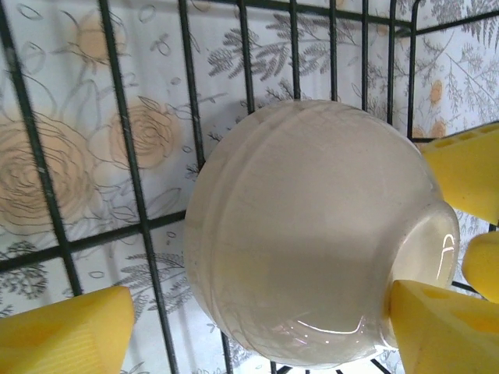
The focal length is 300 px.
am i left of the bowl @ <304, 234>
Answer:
Yes
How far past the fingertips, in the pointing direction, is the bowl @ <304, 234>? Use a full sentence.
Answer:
Moving straight along its axis, the tool tip reaches the level of the bowl @ <304, 234> after 0.006 metres.
